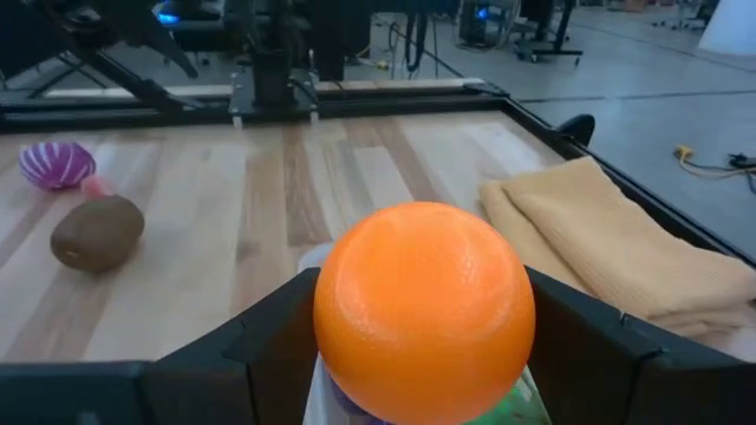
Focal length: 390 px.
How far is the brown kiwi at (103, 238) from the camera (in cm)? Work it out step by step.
Physical span ≈ 5.4 cm
Edges: (73, 208), (125, 260)
Apparent span = √((125 − 73)² + (260 − 208)²) = 74 px
Distance = focal length × physical span / apparent span = 390 × 5.4 / 74 = 28.5 cm
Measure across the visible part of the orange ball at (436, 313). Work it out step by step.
Physical span ≈ 4.7 cm
Edges: (314, 313), (534, 313)
Apparent span = 534 − 314 = 220 px
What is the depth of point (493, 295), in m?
0.074
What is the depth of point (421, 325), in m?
0.070
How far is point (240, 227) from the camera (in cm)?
35.6
